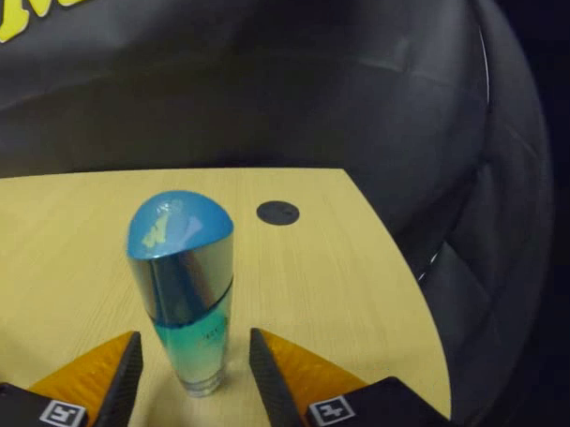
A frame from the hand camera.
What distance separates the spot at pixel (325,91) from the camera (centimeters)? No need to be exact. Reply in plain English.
Seen from the camera, the spot at pixel (325,91) lies at a depth of 52cm.
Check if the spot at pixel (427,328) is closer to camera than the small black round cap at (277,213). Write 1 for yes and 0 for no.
1
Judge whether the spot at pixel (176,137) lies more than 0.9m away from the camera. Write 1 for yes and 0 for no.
0
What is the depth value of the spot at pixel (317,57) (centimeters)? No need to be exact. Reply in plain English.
The camera is separated from the spot at pixel (317,57) by 48cm.
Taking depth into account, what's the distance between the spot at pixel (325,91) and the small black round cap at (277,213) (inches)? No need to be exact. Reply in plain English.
The vector from the spot at pixel (325,91) to the small black round cap at (277,213) has a length of 11in.
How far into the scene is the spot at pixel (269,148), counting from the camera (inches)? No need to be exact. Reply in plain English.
Looking through the camera, the spot at pixel (269,148) is about 22in away.
